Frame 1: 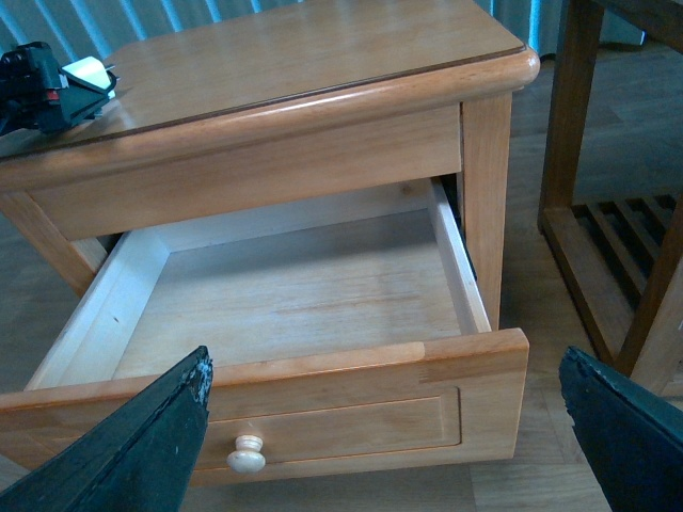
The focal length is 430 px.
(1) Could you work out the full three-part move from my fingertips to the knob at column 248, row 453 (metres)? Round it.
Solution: left by 0.07m, down by 0.17m, forward by 0.10m
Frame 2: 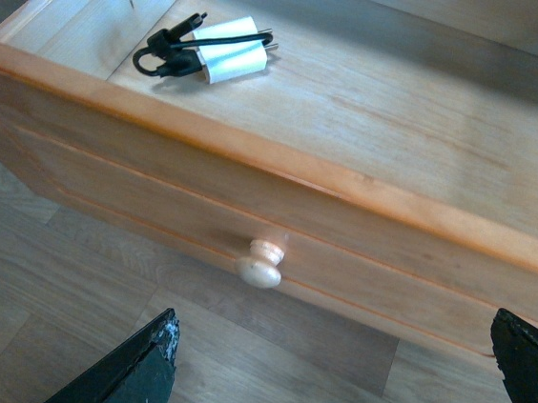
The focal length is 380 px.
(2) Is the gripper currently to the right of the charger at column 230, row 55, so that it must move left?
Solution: yep
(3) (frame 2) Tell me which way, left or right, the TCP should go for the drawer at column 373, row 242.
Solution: right
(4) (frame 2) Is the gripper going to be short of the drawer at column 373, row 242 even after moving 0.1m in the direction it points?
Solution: nope
